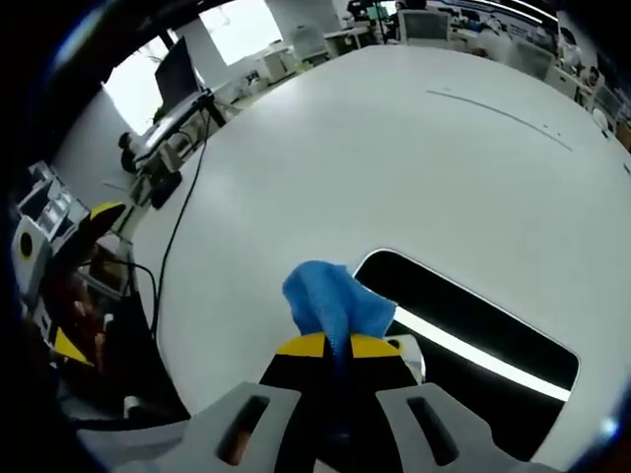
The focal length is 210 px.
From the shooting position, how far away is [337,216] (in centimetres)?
18.5

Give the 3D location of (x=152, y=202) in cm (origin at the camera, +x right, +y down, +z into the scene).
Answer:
(-38.8, -8.5, 33.1)

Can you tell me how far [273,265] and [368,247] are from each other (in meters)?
0.08

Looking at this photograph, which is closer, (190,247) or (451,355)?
(451,355)

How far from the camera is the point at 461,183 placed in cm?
16.4

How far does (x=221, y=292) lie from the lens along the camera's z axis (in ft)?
0.60

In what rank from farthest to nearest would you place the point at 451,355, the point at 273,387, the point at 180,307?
the point at 180,307 > the point at 451,355 > the point at 273,387

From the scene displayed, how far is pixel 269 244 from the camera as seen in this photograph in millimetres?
191

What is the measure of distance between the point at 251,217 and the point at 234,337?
0.421ft

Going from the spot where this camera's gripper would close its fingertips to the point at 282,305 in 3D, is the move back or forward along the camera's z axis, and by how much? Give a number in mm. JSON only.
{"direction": "forward", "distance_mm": 30}

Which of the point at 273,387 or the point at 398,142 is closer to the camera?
the point at 273,387

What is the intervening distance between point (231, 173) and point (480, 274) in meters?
0.34

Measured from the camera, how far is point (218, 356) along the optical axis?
0.15 metres

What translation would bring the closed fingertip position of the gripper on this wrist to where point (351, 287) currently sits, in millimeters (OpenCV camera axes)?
(3, -28, -6)

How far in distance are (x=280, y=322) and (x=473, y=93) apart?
0.48 metres

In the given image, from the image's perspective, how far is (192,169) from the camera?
366 millimetres

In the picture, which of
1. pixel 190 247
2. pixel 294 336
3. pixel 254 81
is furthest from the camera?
pixel 254 81

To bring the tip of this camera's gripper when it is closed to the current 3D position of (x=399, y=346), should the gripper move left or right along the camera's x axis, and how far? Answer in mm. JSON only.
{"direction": "right", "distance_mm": 33}

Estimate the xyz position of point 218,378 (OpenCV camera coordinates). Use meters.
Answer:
(-0.099, 0.124, 0.137)

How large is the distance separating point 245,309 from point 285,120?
32.5 cm

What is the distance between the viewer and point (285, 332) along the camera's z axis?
0.477ft

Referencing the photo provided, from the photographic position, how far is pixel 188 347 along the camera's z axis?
0.527ft

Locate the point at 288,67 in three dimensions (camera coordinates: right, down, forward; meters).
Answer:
(-0.840, -3.653, 3.189)

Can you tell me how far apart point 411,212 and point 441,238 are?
0.113 feet

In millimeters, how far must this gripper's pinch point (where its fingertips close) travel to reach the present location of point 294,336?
42

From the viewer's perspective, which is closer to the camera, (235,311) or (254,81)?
(235,311)

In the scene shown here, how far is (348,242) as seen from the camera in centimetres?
16.8
